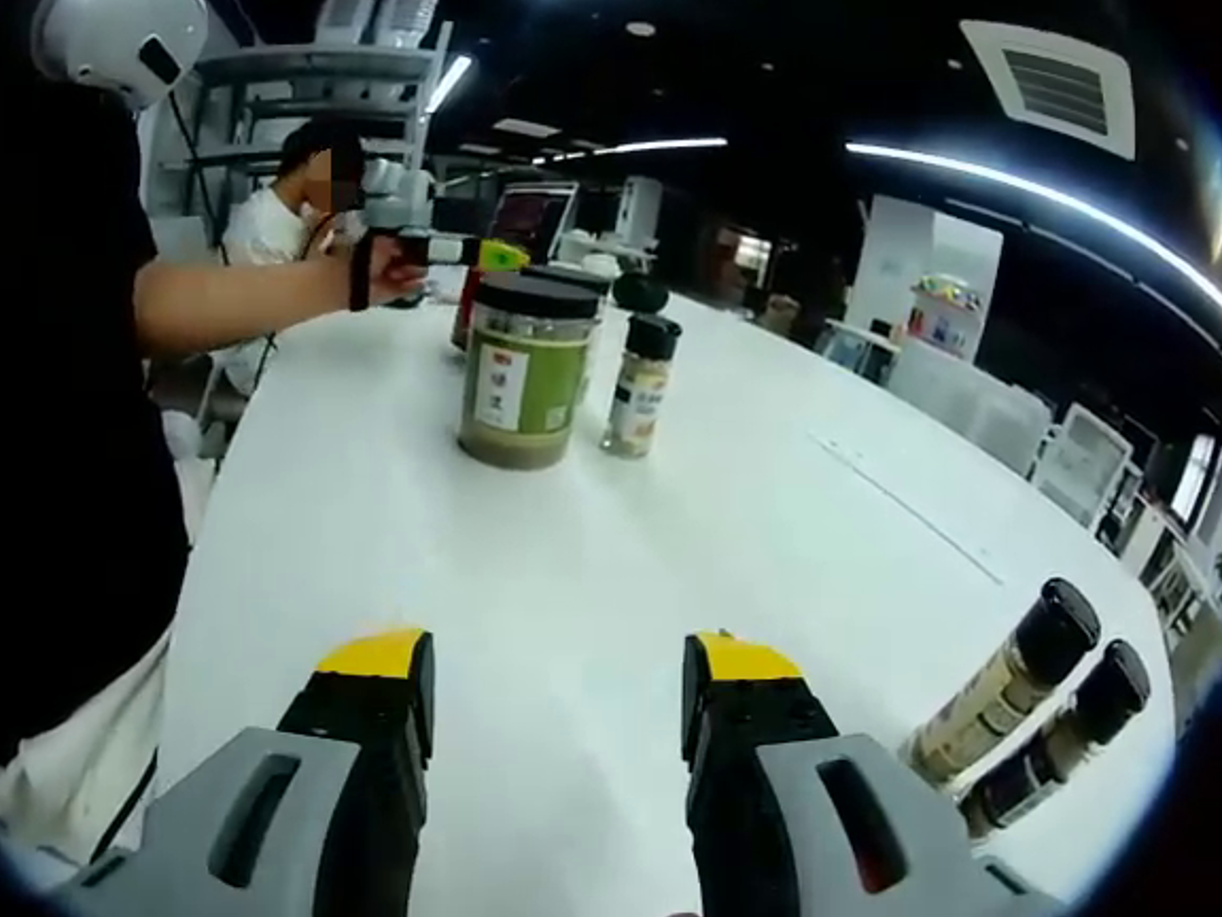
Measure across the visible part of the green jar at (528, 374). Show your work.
Physical size ~ 7.5 cm
Edges: (466, 362), (579, 384)
Size in pixels = sqrt((579 - 466)**2 + (384 - 362)**2) = 115 px
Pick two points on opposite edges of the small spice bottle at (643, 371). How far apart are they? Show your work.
Physical size ~ 11.0 cm
Edges: (623, 454), (658, 316)
Size in pixels = sqrt((658 - 623)**2 + (454 - 316)**2) = 142 px
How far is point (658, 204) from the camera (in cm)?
508.6
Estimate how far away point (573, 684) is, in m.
0.165
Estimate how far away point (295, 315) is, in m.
0.391
